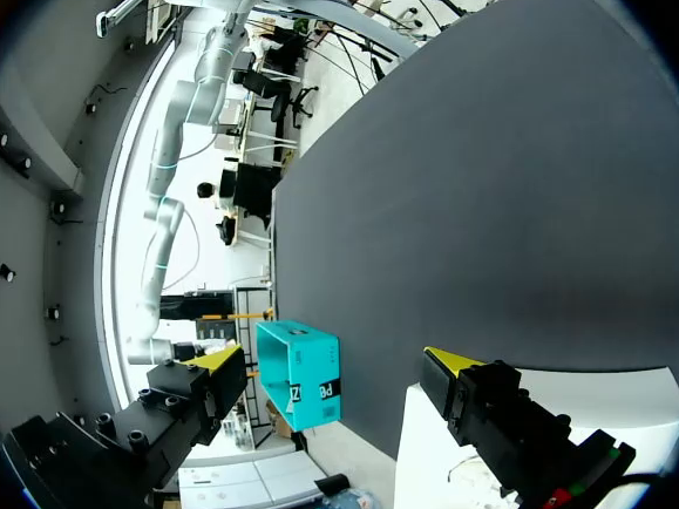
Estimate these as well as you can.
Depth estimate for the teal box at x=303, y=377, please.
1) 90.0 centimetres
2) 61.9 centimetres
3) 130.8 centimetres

2

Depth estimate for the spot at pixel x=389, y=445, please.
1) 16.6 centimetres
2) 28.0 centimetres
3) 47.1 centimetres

3

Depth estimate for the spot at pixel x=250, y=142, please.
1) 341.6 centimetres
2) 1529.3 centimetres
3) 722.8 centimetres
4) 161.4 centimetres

1

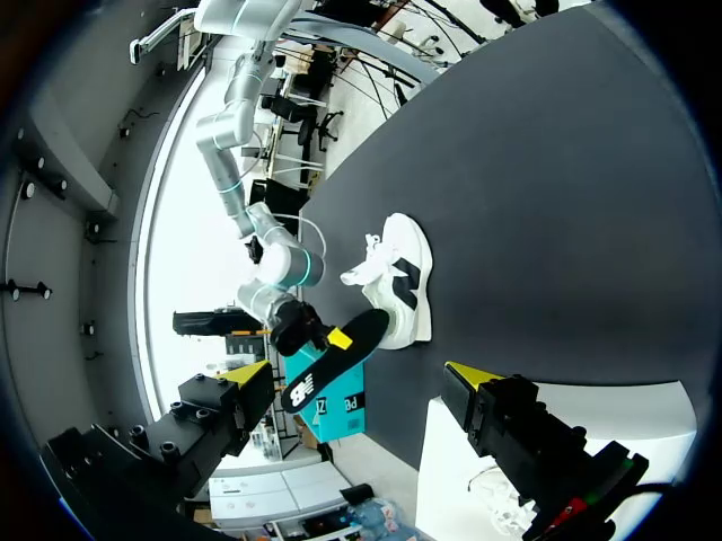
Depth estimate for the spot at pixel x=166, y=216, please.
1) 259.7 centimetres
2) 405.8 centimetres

1

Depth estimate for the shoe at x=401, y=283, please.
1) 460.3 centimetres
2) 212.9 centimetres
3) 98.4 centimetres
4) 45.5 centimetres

4

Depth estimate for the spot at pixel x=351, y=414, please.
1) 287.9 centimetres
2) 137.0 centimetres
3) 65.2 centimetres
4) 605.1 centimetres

3

